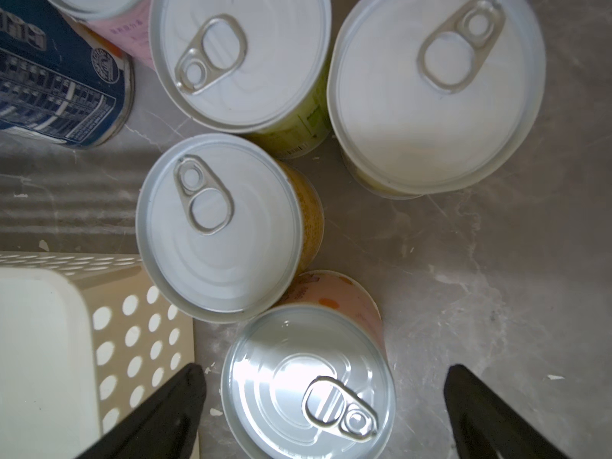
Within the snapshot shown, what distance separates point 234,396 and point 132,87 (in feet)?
0.633

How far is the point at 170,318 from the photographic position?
16.2cm

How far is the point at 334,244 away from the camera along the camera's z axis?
0.169 meters

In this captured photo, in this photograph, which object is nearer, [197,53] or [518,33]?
[518,33]

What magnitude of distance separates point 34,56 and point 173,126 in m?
0.067

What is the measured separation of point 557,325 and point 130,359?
9.33 inches

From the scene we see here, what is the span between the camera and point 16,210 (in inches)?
8.48

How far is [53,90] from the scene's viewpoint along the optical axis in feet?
0.466

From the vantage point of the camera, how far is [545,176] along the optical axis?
0.143 meters

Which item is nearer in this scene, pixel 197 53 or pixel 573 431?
pixel 197 53

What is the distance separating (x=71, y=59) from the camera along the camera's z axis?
0.143 metres

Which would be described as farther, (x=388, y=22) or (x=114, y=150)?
(x=114, y=150)

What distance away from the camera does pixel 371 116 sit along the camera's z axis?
10.1cm

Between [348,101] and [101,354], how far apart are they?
140mm

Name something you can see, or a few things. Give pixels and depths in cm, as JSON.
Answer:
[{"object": "pink can", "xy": [308, 397], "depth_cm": 11.0}]

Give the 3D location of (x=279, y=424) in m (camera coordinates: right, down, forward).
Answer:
(-0.012, 0.081, 0.115)

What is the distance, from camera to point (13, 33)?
121mm

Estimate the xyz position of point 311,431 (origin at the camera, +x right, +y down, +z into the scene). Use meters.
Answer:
(0.003, 0.082, 0.112)
